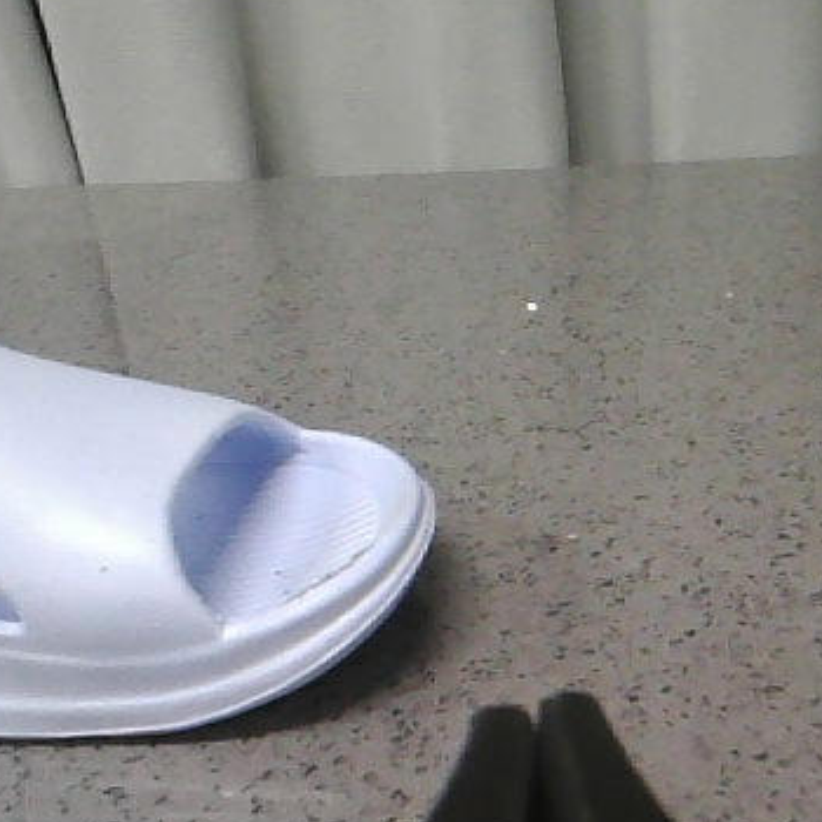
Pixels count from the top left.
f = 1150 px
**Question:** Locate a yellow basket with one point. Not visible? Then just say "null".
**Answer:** null

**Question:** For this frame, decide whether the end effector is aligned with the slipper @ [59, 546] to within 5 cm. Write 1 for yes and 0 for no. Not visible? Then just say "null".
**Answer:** 0

